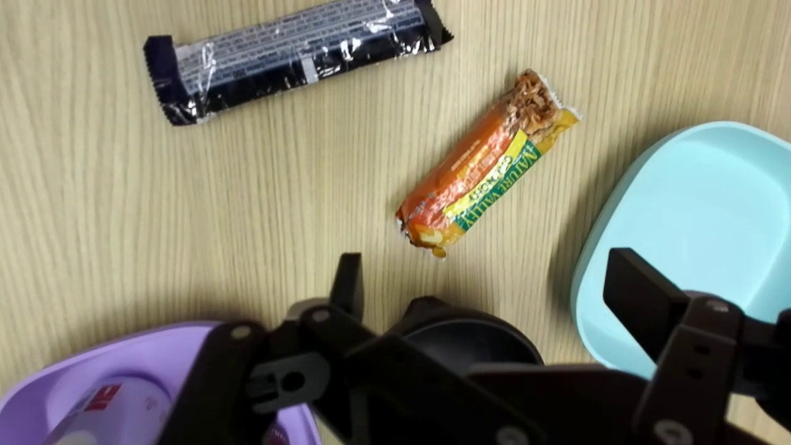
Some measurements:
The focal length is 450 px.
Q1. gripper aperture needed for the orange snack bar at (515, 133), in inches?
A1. 1.6 inches

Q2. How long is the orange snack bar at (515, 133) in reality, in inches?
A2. 4.7 inches

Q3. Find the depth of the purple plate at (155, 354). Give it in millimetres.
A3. 288 millimetres

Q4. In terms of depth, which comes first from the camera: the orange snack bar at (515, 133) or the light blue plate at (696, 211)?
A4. the orange snack bar

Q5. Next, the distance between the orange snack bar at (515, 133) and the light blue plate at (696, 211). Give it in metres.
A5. 0.167 metres

